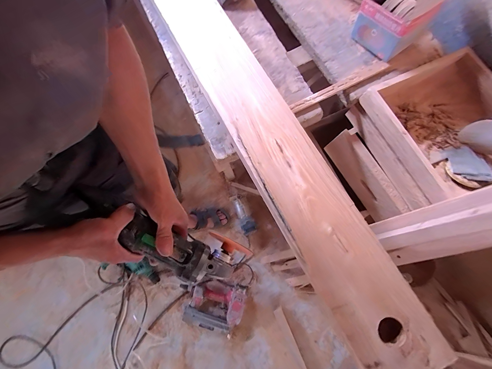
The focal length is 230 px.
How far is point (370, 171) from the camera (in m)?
0.669
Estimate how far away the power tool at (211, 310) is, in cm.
107.4
